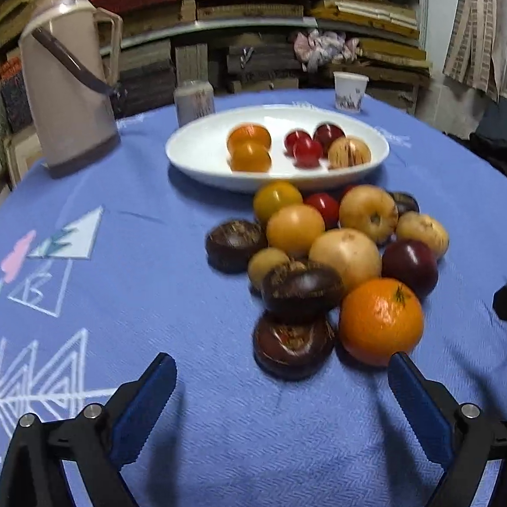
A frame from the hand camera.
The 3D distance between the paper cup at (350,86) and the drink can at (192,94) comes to 30 centimetres.
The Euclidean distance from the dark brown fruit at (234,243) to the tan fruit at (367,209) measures 10 centimetres.
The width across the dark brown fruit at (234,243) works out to 4 centimetres.
